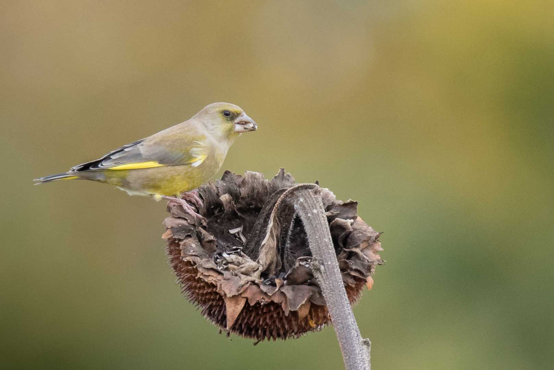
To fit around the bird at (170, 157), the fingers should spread 0.062 m.
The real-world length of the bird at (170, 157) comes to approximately 0.157 m.
